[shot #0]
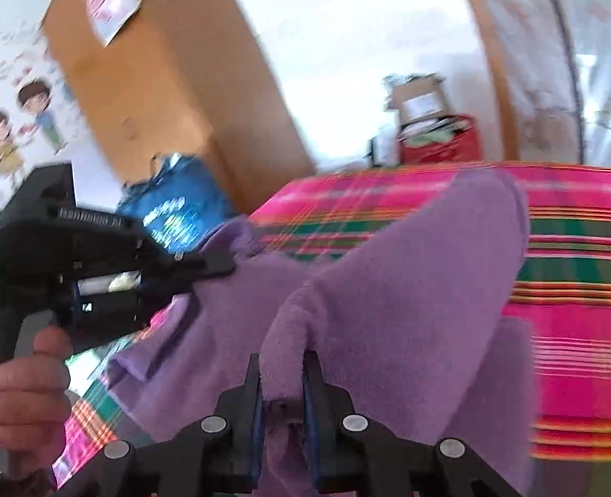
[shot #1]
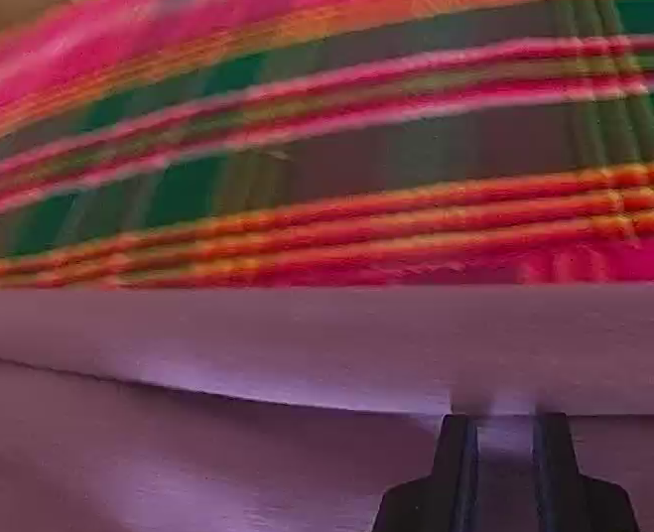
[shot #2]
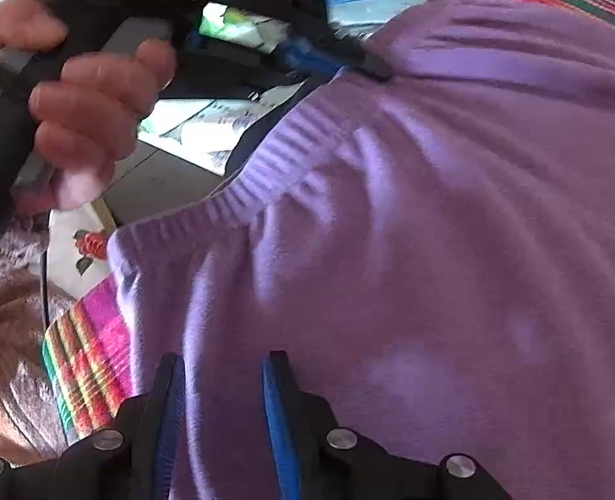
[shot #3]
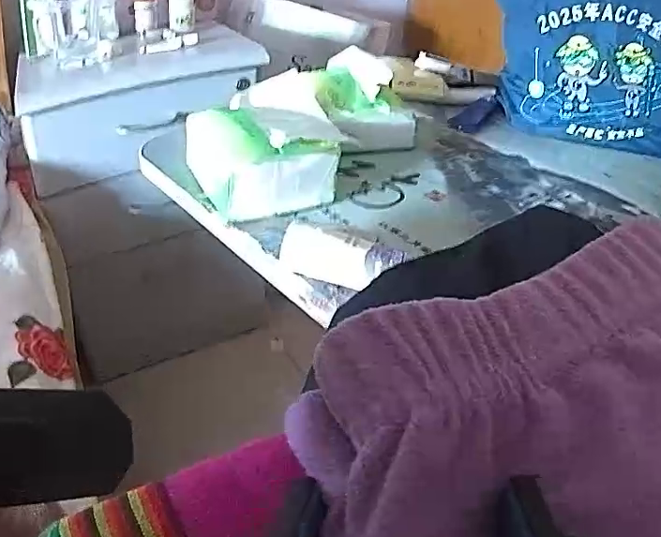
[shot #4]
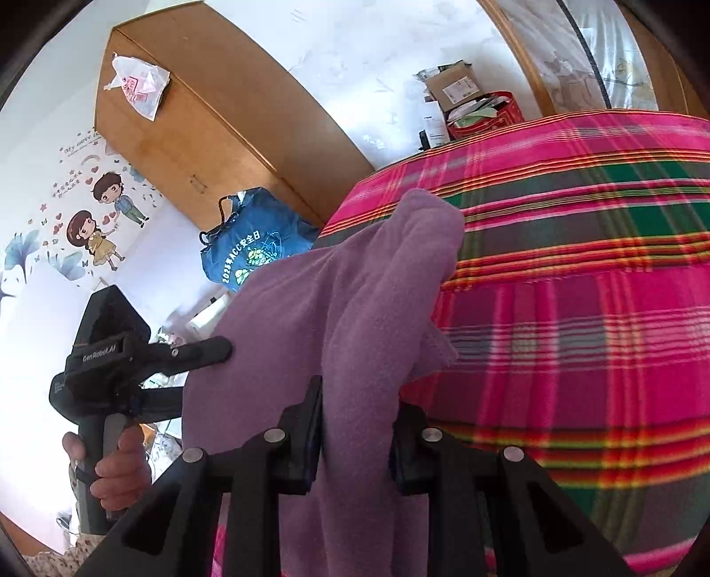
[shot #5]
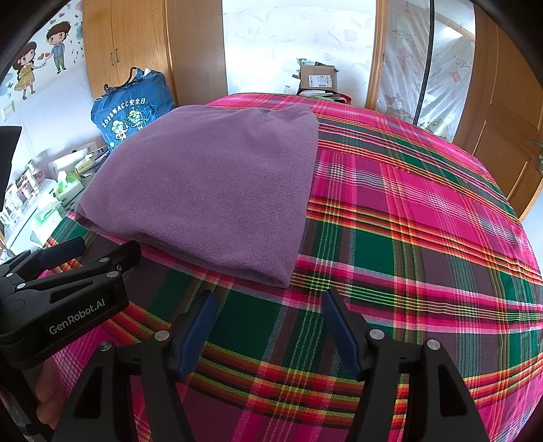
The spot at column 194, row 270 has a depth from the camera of 13.7 cm.
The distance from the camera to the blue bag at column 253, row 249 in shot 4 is 66.5 cm.
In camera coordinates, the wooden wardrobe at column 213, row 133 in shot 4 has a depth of 77.1 cm.
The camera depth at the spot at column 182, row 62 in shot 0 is 93.8 cm.
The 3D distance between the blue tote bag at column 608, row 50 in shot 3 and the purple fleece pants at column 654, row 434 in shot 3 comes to 59.6 cm.
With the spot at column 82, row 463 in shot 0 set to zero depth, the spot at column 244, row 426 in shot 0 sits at -14.4 cm.
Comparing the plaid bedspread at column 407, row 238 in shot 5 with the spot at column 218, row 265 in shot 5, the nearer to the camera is the spot at column 218, row 265 in shot 5.
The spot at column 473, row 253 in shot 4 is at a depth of 20.6 cm.
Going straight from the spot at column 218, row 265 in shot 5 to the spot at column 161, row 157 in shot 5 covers 11.3 cm.
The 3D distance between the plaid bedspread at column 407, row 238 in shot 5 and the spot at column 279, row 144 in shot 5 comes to 13.5 cm.
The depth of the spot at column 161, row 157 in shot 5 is 15.0 cm.
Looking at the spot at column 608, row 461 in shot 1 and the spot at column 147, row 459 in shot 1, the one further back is the spot at column 147, row 459 in shot 1.
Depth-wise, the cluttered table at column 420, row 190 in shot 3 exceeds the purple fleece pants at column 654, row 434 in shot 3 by 40.6 cm.
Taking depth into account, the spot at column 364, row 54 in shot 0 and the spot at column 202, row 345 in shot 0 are 128.8 cm apart.
